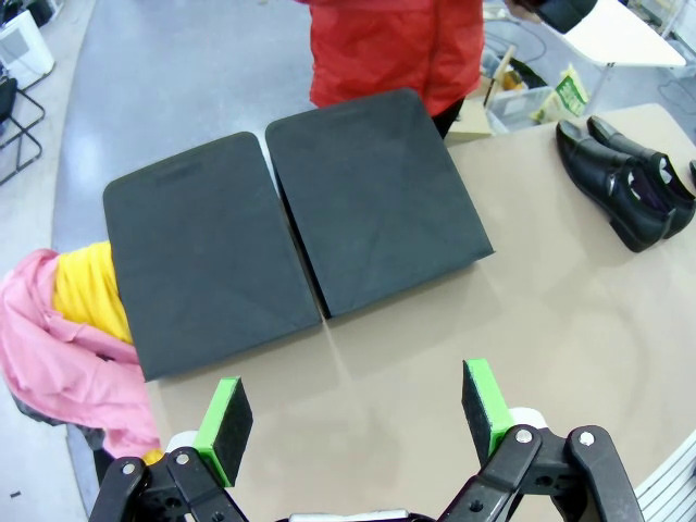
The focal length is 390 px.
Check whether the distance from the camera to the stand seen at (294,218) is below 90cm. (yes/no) yes
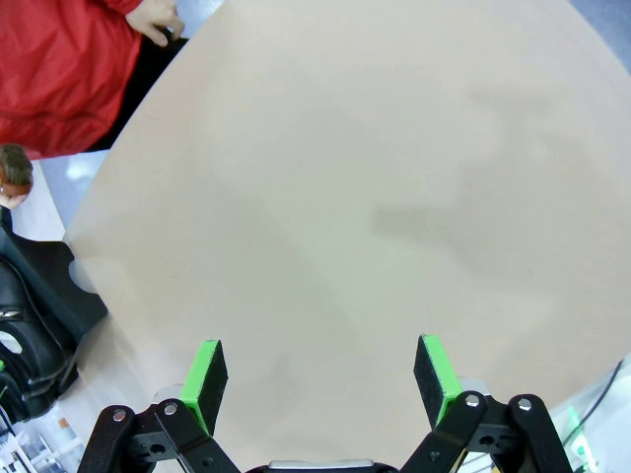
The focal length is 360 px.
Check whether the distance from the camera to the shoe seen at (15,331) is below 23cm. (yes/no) no
